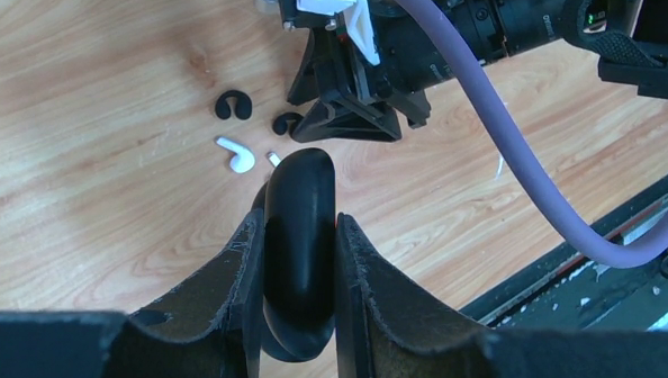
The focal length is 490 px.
- Which of these is closer to the viewer: the surface at (x=17, y=80) or the surface at (x=565, y=62)?
- The surface at (x=17, y=80)
- What's the spatial distance between the surface at (x=17, y=80) and the surface at (x=283, y=34)?
- 18.7 centimetres
- Need to know how much deeper the surface at (x=376, y=17) is than the surface at (x=304, y=342).
- 12.6 centimetres
- Work out how far the surface at (x=349, y=300) is from the camera's viewpoint.
- 10.2 centimetres
- how much farther is the surface at (x=391, y=233) compared to the surface at (x=283, y=34)
- 6.0 centimetres
- I need the actual distance from the surface at (x=349, y=300) to the surface at (x=376, y=17), not the on-screen one.
- 19.9 centimetres
